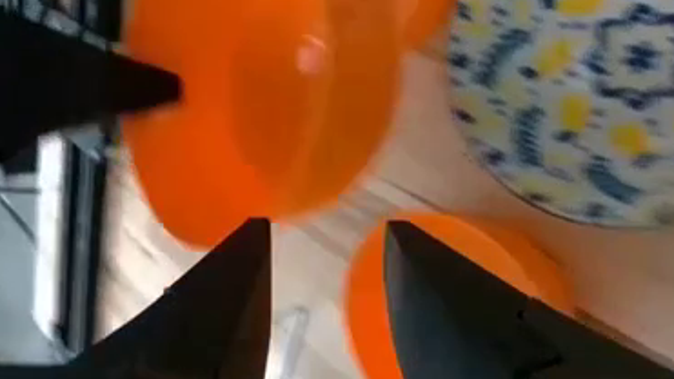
How far does the held bowl at pixel (262, 71) lie from the point of view of this shot? (Unit: centimetres) A rough figure will do. Just the number. Answer: 23
depth check: the point at (347, 300) beyond the point at (68, 160)? Answer: no
Tell which is farther away: the point at (293, 258) or the point at (456, 162). Answer: point at (293, 258)
Determine whether the point at (447, 185) is positioned farther from the camera than the point at (173, 11). Answer: yes
Taking depth into account, what's the distance between the point at (447, 185) and the held bowl at pixel (262, 71)? (Unit: centimetres) A rough figure will do. Just the number. Answer: 14
Can you tell how far the point at (653, 126) is from the camera? (Unit: centimetres) A rough figure will do. Just the number. Answer: 24
what's the real distance the point at (68, 160) to the point at (173, 11)
(Unit: centimetres) A rough figure will do. Just the number. Answer: 46
The point at (456, 162) and the point at (293, 258): distance? (Unit: centimetres) A rough figure will do. Just the number. Answer: 16
